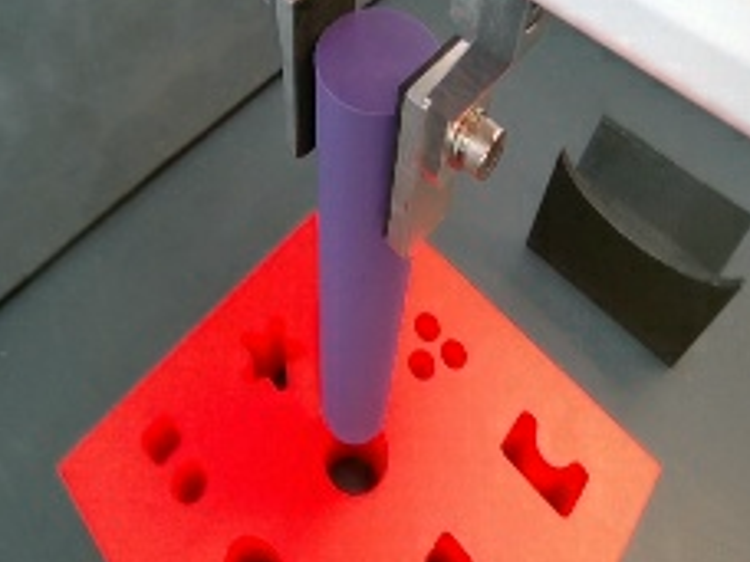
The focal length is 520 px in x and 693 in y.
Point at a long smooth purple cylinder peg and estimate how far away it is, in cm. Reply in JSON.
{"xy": [363, 60], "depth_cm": 13.6}
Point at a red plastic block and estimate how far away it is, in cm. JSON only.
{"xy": [491, 517], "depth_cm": 25.8}
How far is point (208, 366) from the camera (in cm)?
29.5
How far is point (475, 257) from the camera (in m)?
0.393
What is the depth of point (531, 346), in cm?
30.1
